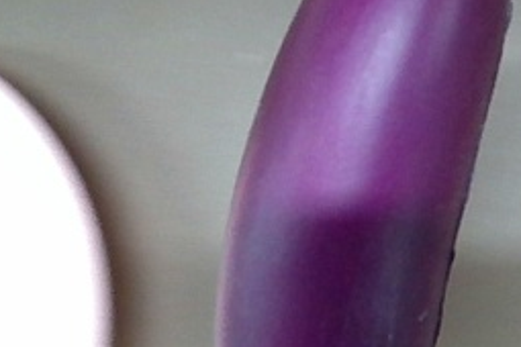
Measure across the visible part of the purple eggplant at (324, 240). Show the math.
Real span ≈ 3.2 cm
Edge pixels: (231, 221), (447, 265)
Apparent span = √((447 - 231)² + (265 - 221)²) = 220 px
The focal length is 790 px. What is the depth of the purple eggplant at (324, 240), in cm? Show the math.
Distance = focal length × real span / apparent span = 790 × 3.2 / 220 = 11.5 cm
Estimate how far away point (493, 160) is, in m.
0.262
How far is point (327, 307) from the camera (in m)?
0.110
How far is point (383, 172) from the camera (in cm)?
10.5
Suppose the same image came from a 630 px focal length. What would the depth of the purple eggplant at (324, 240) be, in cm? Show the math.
Distance = focal length × real span / apparent span = 630 × 3.2 / 220 = 9.2 cm
